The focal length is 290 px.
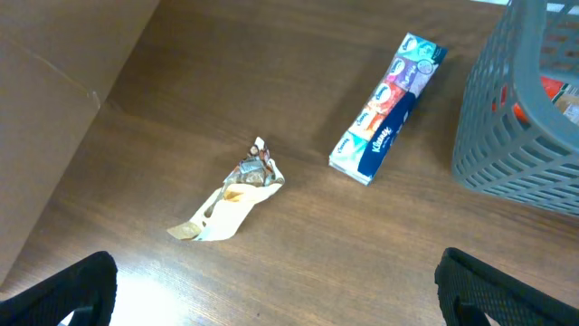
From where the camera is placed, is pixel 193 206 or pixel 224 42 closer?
pixel 193 206

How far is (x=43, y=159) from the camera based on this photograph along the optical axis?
0.529 meters

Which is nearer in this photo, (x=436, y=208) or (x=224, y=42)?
(x=436, y=208)

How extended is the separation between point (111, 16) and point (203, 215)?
1.447 feet

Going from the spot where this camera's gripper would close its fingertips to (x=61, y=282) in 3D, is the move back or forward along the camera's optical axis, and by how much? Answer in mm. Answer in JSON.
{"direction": "back", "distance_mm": 28}

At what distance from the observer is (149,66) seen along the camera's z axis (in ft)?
2.078

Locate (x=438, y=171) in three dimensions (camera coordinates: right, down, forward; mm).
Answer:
(244, 13, 482)

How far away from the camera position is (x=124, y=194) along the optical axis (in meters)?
0.546

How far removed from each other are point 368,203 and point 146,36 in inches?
23.79

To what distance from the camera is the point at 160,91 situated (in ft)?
1.995

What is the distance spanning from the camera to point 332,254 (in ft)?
1.525

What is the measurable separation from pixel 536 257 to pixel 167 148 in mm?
635

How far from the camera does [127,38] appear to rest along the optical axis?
0.628m

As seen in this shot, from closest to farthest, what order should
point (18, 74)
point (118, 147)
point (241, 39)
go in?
point (18, 74) → point (118, 147) → point (241, 39)

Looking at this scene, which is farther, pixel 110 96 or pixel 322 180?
pixel 110 96

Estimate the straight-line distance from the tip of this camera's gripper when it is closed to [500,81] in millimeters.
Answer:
312

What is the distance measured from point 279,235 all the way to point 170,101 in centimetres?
35.1

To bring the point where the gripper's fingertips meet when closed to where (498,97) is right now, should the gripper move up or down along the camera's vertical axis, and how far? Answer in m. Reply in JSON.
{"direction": "up", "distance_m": 0.099}

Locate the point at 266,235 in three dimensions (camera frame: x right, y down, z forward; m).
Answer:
(-0.040, 0.119, 0.488)

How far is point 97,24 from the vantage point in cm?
55.3

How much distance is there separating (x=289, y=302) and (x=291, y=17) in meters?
0.551

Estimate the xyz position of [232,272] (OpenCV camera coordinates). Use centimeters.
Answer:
(-9.3, 17.6, 47.7)

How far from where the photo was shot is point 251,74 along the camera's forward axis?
591mm

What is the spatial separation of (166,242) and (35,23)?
40.1 cm

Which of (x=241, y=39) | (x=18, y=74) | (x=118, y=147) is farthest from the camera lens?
(x=241, y=39)

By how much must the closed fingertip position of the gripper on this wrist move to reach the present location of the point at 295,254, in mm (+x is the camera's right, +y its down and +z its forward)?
(9, 111, 378)

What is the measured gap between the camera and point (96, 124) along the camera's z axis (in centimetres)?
60.5
